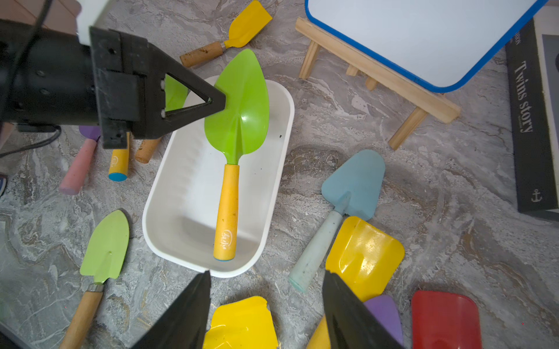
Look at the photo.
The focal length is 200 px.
> How far sideways must you move the gripper to be aligned with the whiteboard seen at column 435, row 39? A rough figure will do.
17 cm right
> How deep is the yellow handle seen at column 228, row 213 relative to the fingertips, in the gripper's pointing direction? A rough figure will do.
10 cm
> Looking at the gripper, is the yellow handle seen at column 228, row 213 off to its left or its right?
left
> Move the end effector until it points at the green shovel seen at column 235, row 128 — how far in each direction, sideways and vertical? A rough figure will do.
4 cm left / 3 cm up
> Find how much the whiteboard seen at column 435, row 39 is above or below the end effector axis, per the wrist camera. A rough figure will do.
11 cm up
